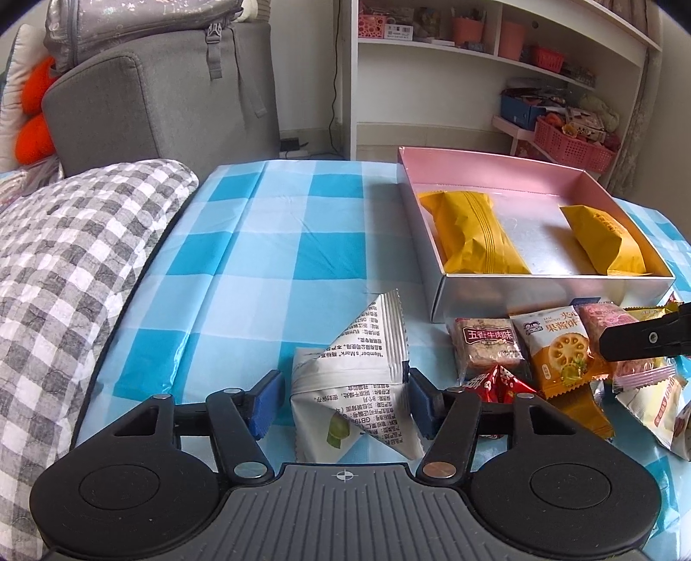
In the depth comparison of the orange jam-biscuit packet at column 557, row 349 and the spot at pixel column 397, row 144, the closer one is the orange jam-biscuit packet at column 557, row 349.
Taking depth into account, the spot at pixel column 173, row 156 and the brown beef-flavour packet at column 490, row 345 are 405 millimeters apart.
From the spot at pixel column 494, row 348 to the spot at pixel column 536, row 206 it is 233 millimeters.
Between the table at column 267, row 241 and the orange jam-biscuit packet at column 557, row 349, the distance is 234 millimeters.
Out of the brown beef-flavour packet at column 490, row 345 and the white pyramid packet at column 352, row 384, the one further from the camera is the brown beef-flavour packet.
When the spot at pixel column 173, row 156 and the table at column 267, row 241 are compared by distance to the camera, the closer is the table at column 267, row 241.
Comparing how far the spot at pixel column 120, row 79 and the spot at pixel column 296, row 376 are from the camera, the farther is the spot at pixel column 120, row 79.
